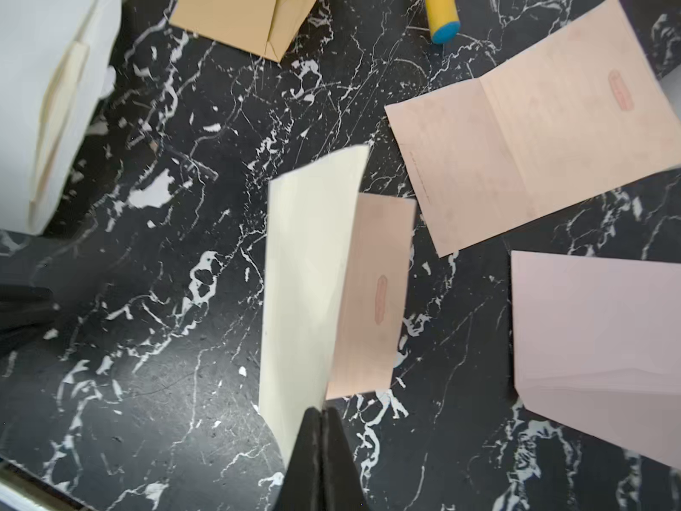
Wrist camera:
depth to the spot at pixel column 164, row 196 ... 9 inches
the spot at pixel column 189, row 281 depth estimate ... 9 inches
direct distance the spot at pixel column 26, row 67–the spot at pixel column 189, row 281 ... 9 inches
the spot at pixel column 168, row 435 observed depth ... 8 inches
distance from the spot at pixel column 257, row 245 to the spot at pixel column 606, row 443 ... 14 inches
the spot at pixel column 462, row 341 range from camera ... 10 inches
